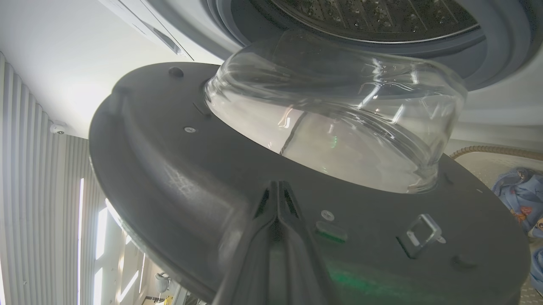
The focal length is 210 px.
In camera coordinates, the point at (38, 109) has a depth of 1429 mm.
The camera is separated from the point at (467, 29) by 275 mm.
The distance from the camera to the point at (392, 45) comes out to 340 mm.
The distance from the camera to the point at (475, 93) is 265 mm.
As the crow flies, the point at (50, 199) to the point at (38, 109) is 718 mm.
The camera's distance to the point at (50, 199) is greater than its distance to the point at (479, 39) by 1379 mm.
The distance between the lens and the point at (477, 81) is 245 mm.
